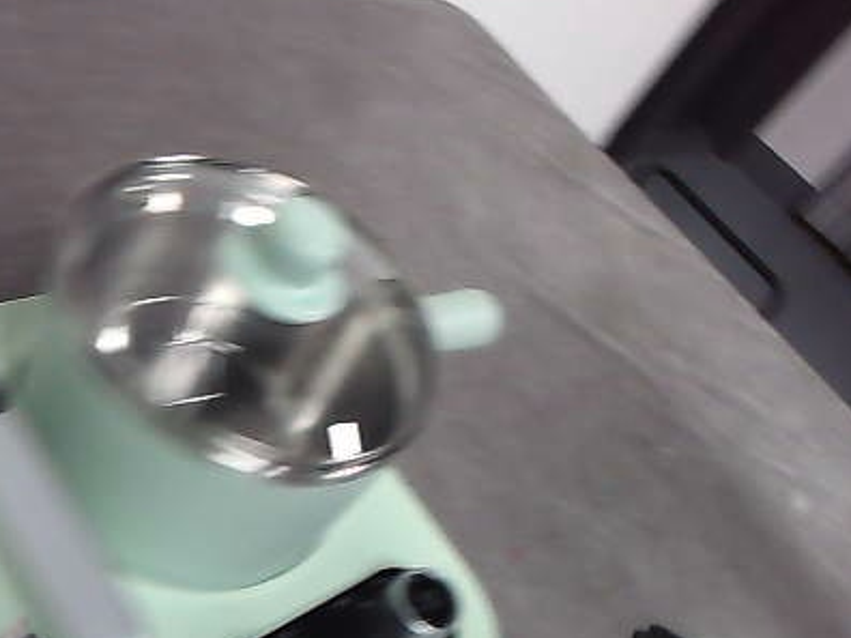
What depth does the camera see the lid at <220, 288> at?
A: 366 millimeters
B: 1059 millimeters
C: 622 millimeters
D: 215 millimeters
A: 366 millimeters
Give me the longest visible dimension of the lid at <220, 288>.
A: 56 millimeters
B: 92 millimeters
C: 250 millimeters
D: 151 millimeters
D: 151 millimeters
